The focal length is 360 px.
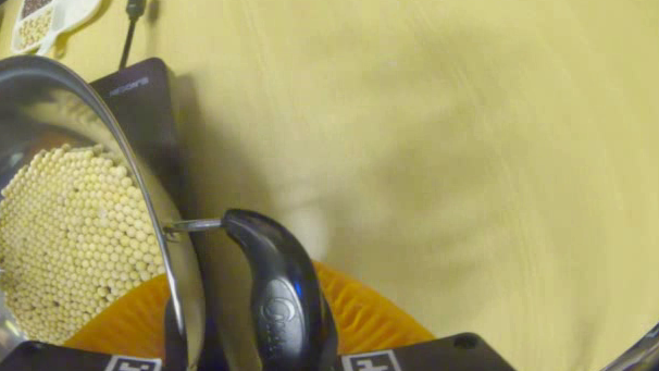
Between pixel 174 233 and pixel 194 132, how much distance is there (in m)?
0.172

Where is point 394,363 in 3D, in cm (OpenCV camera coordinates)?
(1.9, 5.0, 7.6)

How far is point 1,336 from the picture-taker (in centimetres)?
15.5

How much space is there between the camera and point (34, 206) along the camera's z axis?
17.6 cm

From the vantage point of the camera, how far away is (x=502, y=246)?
232mm

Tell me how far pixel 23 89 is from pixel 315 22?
23.6 centimetres

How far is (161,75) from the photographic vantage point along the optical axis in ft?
0.673

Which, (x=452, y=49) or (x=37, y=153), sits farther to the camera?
(x=452, y=49)

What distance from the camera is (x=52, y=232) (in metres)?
0.173

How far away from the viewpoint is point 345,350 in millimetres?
88

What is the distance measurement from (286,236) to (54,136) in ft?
0.587

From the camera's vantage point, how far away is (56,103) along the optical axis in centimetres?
15.0

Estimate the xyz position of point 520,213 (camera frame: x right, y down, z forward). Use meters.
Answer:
(0.144, 0.030, 0.235)

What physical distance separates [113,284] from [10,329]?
133 millimetres

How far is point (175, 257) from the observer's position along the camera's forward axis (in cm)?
10.4

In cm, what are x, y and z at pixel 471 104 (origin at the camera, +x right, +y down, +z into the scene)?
(11.3, -6.4, 25.1)

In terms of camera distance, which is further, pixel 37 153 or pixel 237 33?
pixel 237 33

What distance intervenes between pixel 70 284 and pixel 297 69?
244 mm

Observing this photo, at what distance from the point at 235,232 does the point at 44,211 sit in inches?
6.68

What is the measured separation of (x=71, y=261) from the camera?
170 mm

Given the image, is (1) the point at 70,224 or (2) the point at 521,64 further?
(2) the point at 521,64
